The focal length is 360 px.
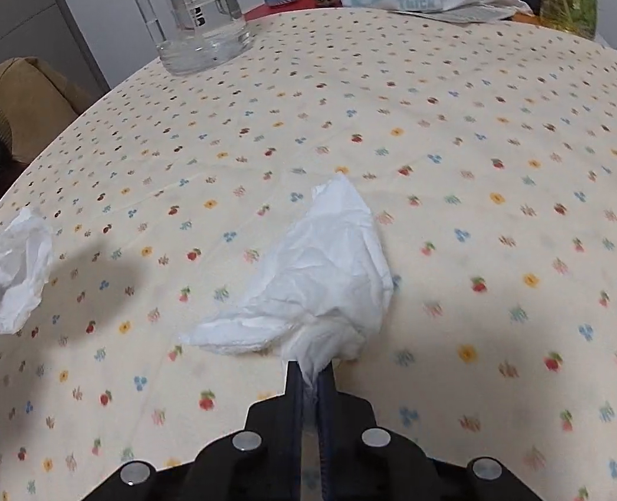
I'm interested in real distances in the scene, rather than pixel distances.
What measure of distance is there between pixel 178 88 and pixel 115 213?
20.7 centimetres

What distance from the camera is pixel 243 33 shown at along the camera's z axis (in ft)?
1.261

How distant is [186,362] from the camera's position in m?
0.147

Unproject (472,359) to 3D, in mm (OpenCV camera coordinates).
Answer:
(62, 40, 123)

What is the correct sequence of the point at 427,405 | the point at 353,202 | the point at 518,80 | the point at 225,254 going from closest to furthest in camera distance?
the point at 427,405, the point at 353,202, the point at 225,254, the point at 518,80

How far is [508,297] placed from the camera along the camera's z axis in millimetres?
135

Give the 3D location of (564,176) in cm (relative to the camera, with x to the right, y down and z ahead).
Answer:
(15.0, -4.6, 17.1)

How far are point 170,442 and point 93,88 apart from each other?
1.863 meters

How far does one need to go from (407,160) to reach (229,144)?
12.7 centimetres

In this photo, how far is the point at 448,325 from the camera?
5.28 inches

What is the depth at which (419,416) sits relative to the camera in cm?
11.4

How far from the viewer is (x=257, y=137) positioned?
0.249 m

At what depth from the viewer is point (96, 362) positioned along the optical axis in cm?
15.6

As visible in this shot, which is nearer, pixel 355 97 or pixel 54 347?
pixel 54 347

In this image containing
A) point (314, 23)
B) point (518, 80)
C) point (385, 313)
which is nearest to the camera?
point (385, 313)

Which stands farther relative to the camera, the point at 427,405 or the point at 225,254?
the point at 225,254

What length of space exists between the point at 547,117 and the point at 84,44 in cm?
186.4

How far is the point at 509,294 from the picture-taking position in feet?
0.445

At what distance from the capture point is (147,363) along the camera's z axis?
150mm

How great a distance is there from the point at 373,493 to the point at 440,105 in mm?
244

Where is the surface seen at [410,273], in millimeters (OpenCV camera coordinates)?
(44, 10, 153)

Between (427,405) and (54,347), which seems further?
(54,347)

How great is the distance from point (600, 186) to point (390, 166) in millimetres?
132
